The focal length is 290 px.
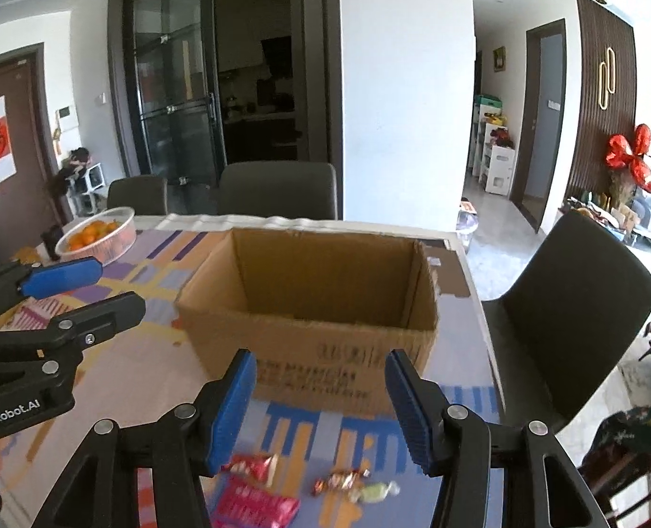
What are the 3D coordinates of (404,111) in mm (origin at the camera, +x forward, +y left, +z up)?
(1164, -359, 694)

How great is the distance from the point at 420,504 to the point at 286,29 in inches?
153.10

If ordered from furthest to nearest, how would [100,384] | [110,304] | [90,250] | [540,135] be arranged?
1. [540,135]
2. [90,250]
3. [100,384]
4. [110,304]

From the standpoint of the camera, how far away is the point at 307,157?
162.2 centimetres

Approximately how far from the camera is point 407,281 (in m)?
0.353

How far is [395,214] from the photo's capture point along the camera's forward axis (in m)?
1.461

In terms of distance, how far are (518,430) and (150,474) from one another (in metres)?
0.349

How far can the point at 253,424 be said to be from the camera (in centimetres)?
28.9

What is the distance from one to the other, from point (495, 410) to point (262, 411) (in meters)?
0.284

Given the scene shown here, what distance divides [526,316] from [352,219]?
1036mm

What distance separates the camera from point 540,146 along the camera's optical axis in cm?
240.7

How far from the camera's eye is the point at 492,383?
31.6 centimetres

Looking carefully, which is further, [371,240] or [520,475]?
[371,240]

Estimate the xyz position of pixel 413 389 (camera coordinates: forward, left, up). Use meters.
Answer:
(0.086, -0.029, -0.041)

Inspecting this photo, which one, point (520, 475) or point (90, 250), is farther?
point (90, 250)

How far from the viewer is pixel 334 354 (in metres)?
0.232

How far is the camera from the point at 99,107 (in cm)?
139.1

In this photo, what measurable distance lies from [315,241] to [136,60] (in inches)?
81.19

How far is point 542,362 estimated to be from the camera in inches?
21.33

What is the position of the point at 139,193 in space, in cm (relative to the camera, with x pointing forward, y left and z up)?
(86.3, 65.6, 25.7)

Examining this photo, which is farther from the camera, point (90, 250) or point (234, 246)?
point (90, 250)

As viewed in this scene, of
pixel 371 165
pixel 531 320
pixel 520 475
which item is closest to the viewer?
pixel 520 475

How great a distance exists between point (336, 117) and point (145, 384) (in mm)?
1289
